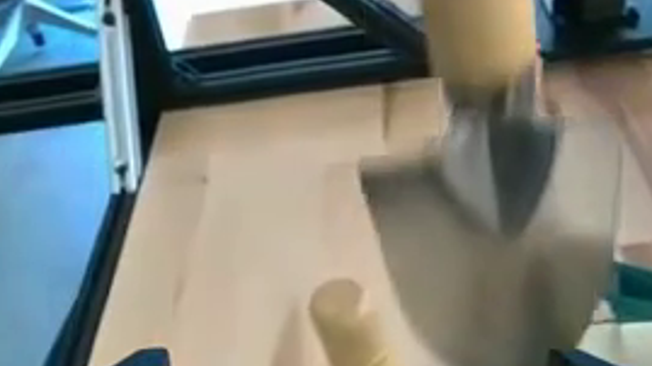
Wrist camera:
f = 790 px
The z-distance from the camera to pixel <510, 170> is one hundred thirty-one millimetres.
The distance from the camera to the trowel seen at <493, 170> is one hundred thirty millimetres.
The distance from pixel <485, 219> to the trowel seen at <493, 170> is nine millimetres.
